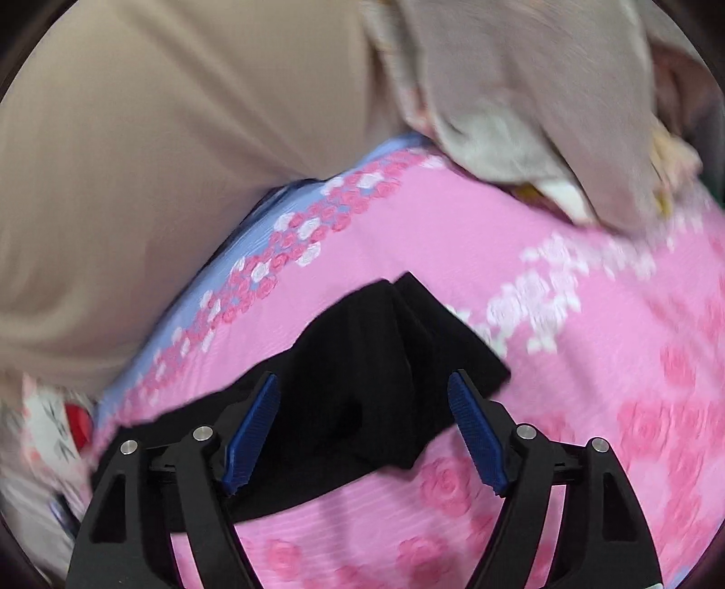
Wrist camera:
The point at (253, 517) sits 0.188 m from the camera.
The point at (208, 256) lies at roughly 0.441 m from the camera.
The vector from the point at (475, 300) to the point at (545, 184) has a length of 0.144 m.
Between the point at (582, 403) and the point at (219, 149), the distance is 0.479 m.
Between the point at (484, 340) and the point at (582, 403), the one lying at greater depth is the point at (484, 340).
